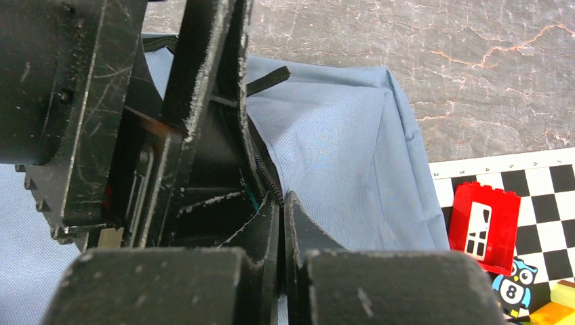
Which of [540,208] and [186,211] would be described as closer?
[186,211]

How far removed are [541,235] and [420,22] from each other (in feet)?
1.090

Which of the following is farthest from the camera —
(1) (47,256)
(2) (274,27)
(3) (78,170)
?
(2) (274,27)

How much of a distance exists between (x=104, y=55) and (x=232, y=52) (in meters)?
0.037

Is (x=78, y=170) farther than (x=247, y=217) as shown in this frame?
No

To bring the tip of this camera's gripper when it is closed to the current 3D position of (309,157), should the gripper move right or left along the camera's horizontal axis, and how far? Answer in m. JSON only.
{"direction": "right", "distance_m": 0.023}

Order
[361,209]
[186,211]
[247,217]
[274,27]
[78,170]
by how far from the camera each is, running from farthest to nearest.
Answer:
[274,27] → [361,209] → [247,217] → [186,211] → [78,170]

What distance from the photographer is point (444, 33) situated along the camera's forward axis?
0.409 meters

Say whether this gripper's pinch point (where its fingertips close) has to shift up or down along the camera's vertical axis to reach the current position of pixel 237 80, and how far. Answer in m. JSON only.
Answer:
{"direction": "up", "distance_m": 0.045}

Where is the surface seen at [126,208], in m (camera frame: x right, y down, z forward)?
(-0.053, 0.015, 0.097)

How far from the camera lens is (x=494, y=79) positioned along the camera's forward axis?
408 mm

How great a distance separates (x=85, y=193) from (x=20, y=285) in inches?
6.43

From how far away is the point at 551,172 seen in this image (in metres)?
0.399

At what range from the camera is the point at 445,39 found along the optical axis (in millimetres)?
408

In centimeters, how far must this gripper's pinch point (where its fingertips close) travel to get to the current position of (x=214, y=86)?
6.9

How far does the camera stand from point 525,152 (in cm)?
39.9

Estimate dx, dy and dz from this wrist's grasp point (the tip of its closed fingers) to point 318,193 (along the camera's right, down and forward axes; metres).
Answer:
(0.031, 0.011, 0.116)

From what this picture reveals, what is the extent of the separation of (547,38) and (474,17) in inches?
4.55

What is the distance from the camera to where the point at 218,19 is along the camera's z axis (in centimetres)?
8.3

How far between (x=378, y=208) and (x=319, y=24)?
0.260 meters

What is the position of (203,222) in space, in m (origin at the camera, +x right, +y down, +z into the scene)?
(-0.035, 0.025, 0.122)

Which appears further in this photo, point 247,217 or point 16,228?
point 16,228

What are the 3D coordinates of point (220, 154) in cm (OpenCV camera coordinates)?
(-2.6, -0.4, 11.9)

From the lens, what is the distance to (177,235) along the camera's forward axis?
113mm

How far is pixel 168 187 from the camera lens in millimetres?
89

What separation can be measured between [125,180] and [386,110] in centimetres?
25.5

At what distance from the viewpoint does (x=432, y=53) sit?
403 millimetres
